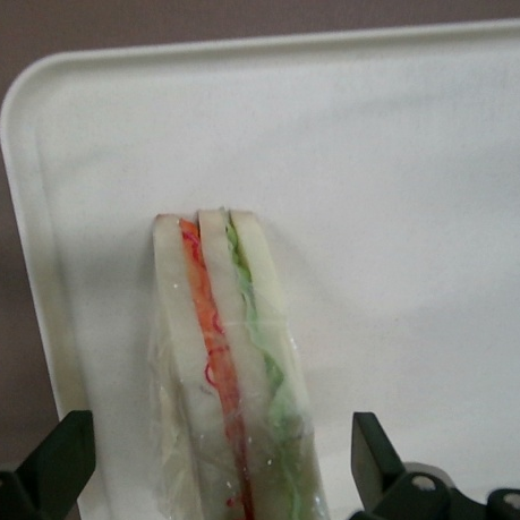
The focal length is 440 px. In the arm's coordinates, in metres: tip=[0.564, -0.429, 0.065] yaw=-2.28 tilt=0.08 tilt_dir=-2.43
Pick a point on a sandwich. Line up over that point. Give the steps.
Sandwich: at (241, 480)
Going straight down, the gripper lands at: (226, 418)
Error right in the image ≈ 0.004 m
Error up in the image ≈ -0.008 m
Image right, in the arm's axes = (cos(yaw), sin(yaw)) = (cos(-2.28), sin(-2.28)) = (-0.651, -0.759)
Image up, in the arm's axes = (-sin(yaw), cos(yaw)) = (0.759, -0.651)
Move = error right × image right + error up × image up = 0.004 × (-0.651, -0.759) + (-0.008) × (0.759, -0.651) = (-0.009, 0.002) m
Target = tip + move = (0.564, -0.429) + (-0.009, 0.002) = (0.555, -0.427) m
Distance to move = √((-0.009)² + 0.002²) = 0.009 m
Lined up before the move (within 0.02 m)? 0.009 < 0.02, so yes
